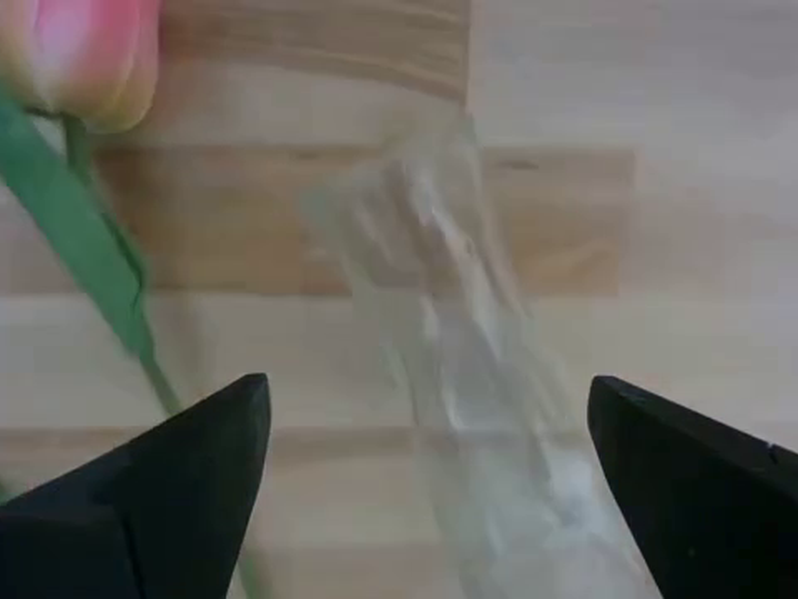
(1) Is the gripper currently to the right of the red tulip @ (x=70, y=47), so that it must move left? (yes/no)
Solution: yes
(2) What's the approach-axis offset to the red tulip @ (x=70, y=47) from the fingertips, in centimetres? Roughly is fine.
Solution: Around 3 cm forward.
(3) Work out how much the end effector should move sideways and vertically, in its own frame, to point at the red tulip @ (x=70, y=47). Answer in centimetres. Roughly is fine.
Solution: You'd move 8 cm left and 7 cm up.
